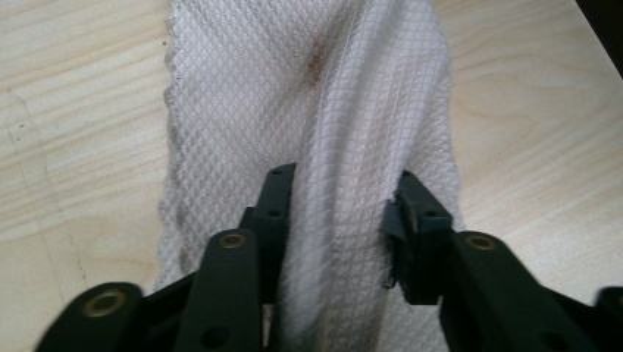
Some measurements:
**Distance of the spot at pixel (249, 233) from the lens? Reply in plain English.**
Approximately 7.2 cm.

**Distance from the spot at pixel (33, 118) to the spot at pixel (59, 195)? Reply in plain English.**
About 3.2 cm.

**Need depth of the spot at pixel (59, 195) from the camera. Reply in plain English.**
11.4 cm or so.

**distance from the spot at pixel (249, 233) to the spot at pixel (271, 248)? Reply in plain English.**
Around 0.6 cm, point to point.

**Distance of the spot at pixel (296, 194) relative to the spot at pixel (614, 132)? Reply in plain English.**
About 12.3 cm, straight-line.

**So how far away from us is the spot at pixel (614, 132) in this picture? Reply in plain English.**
Somewhere near 11.7 cm.

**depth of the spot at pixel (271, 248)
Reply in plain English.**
The camera is 7.4 cm from the spot at pixel (271, 248).

